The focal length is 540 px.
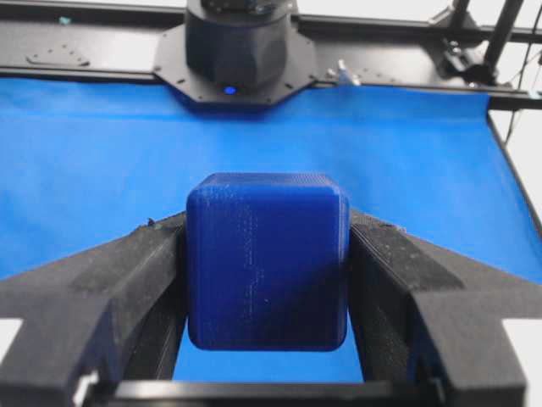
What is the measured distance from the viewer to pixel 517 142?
0.64 metres

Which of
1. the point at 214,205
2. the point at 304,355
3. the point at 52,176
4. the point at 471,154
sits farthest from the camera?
the point at 471,154

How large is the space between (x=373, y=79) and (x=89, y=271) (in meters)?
0.66

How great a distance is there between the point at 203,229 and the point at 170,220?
2.1cm

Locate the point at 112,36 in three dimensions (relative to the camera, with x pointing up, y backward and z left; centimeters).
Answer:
(22.6, -74.7, 20.8)

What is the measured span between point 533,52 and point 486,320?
0.83 m

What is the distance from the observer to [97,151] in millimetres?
581

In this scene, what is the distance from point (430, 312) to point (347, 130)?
1.834ft

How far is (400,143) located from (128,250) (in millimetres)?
545

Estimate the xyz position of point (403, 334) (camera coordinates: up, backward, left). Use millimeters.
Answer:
(-24, -98, -26)

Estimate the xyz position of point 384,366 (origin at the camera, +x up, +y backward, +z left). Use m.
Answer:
(-0.038, -0.122, -0.028)

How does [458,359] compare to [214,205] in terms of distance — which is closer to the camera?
[458,359]

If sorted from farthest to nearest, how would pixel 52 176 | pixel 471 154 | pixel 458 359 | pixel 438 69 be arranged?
pixel 438 69 → pixel 471 154 → pixel 52 176 → pixel 458 359

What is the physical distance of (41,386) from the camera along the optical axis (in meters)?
0.08

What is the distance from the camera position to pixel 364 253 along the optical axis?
123mm

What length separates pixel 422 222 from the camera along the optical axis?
54.0 cm

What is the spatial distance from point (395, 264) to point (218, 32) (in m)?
0.54

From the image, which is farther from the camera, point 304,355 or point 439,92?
point 439,92

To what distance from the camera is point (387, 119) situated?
2.140 feet

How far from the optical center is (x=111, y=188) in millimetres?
544

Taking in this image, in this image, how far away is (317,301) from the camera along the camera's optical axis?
5.06 inches

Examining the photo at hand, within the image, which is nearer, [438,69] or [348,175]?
[348,175]

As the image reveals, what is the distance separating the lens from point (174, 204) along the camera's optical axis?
534 millimetres
